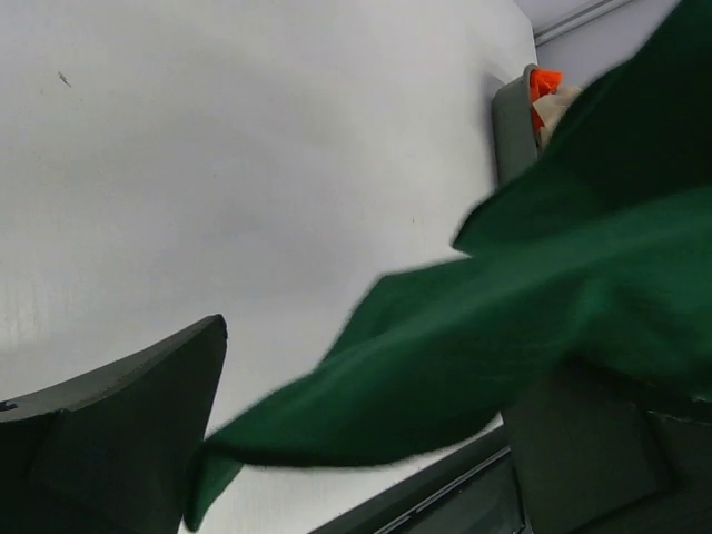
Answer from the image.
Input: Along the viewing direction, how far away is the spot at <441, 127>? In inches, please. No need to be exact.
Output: 20
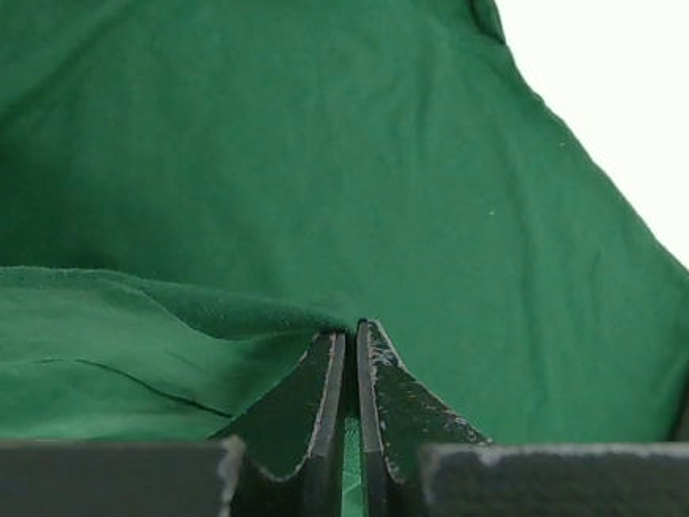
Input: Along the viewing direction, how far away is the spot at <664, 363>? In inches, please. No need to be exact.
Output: 21
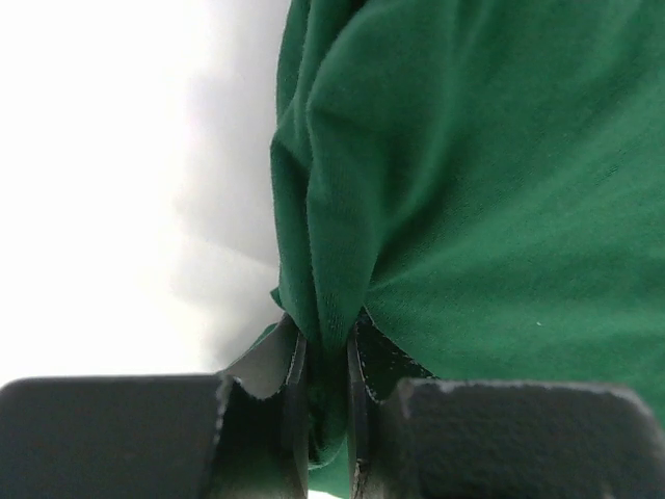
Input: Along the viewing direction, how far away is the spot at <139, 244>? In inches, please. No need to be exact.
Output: 7
